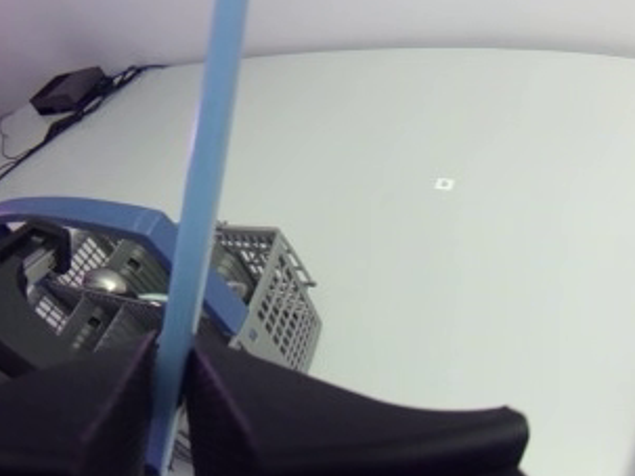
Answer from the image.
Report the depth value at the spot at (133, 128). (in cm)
The depth is 80.3 centimetres.
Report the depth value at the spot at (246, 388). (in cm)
The depth is 6.5 centimetres.
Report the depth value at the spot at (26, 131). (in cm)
The depth is 107.1 centimetres.
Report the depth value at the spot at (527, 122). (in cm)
The depth is 47.8 centimetres.
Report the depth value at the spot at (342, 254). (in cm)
The depth is 44.9 centimetres.
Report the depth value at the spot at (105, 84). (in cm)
The depth is 99.8 centimetres.
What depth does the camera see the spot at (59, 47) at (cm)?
About 109.2 centimetres from the camera.
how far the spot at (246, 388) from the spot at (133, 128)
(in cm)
It comes to 83.5 centimetres.
